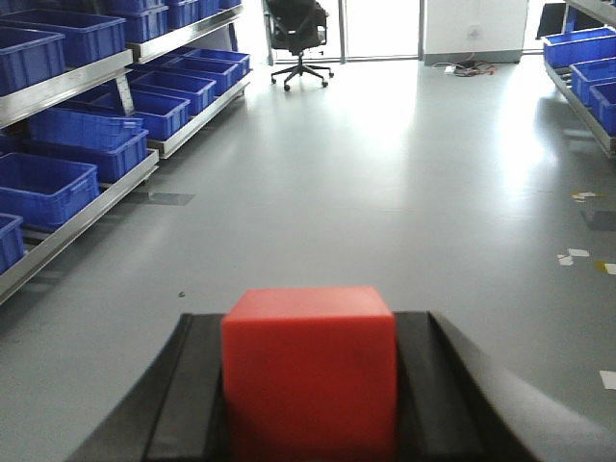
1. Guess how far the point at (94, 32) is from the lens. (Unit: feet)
6.8ft
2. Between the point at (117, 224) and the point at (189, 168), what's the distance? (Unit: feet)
2.2ft
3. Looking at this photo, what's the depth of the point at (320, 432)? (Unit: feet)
0.3ft
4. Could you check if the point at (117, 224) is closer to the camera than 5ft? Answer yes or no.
no
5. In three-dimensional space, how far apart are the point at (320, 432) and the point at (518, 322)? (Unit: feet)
5.4ft
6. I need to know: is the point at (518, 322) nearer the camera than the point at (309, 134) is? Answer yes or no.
yes
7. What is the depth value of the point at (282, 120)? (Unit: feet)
11.8ft
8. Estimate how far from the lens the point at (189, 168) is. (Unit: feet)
9.6ft
